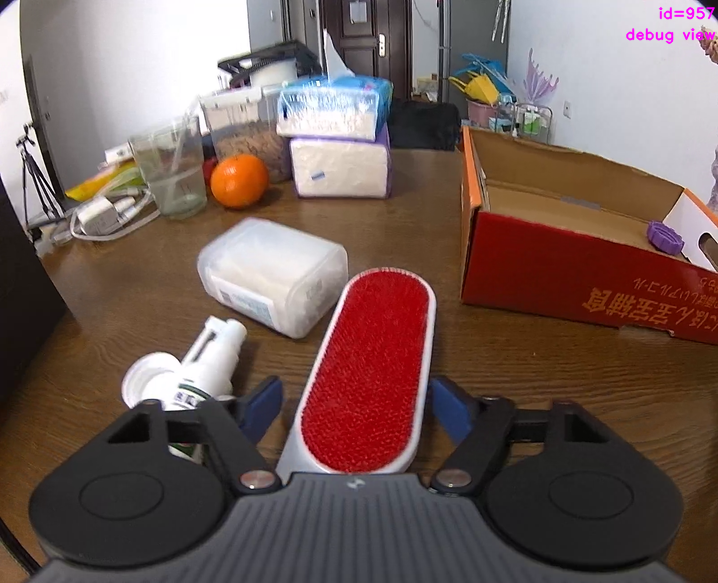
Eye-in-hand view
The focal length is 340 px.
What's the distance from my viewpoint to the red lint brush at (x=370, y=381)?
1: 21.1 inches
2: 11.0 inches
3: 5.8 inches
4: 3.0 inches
3: 5.8 inches
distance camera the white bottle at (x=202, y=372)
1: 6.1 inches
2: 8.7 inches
1: 6.1 inches
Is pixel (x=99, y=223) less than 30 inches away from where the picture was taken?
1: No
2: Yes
2: Yes
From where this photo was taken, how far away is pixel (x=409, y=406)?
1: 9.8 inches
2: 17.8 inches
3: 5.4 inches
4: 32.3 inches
3: 5.4 inches
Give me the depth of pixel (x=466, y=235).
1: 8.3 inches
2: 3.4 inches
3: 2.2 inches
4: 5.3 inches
1: 8.3 inches
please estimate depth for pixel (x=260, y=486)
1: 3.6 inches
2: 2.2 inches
2: 2.2 inches
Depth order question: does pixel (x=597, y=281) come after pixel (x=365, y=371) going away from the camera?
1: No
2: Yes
2: Yes
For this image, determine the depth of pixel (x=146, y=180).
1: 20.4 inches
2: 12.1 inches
2: 12.1 inches
